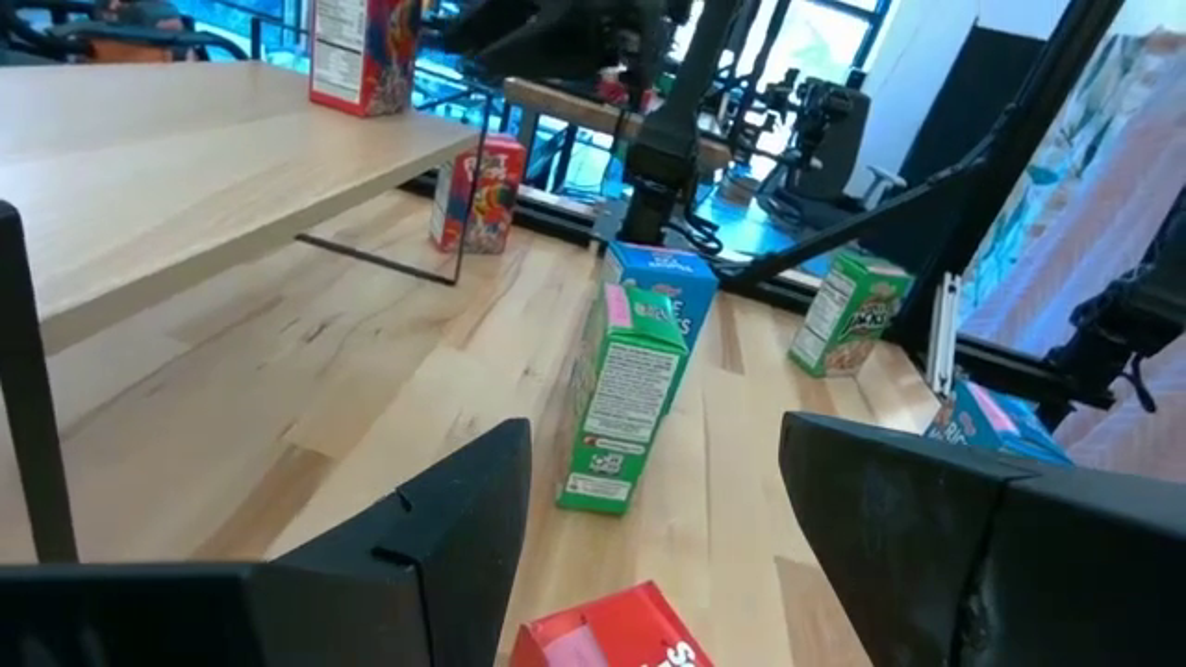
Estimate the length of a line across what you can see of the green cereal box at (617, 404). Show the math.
True size ~ 13.3 cm
Edge pixels: (588, 510), (649, 292)
Size in pixels = sqrt((649 - 588)**2 + (510 - 292)**2) = 226 px
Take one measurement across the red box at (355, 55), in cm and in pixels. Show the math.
True size ~ 7.0 cm
Edge pixels: (311, 53), (413, 59)
Size in pixels = sqrt((413 - 311)**2 + (59 - 53)**2) = 102 px
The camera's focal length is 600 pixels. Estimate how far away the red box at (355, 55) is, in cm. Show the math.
Distance from the camera = focal length * true size / size in pixels = 600 * 7.0 / 102 = 41.2 cm
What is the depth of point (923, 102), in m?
3.738
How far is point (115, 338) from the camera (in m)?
0.374
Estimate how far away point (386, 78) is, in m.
0.434
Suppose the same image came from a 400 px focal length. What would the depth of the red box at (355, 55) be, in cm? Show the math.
Distance from the camera = focal length * true size / size in pixels = 400 * 7.0 / 102 = 27.5 cm
